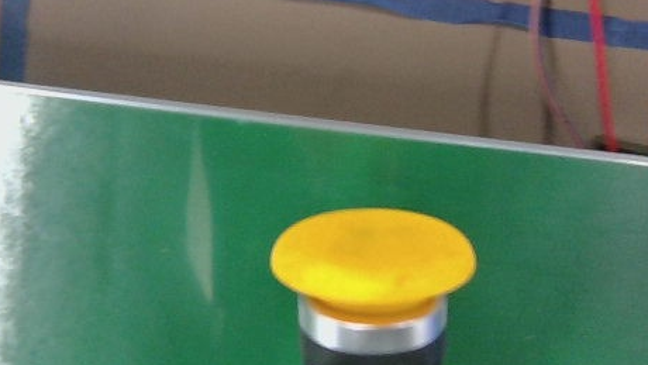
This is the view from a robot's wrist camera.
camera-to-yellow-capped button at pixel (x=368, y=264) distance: 13.5 cm
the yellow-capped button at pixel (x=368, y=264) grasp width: 4.3 cm
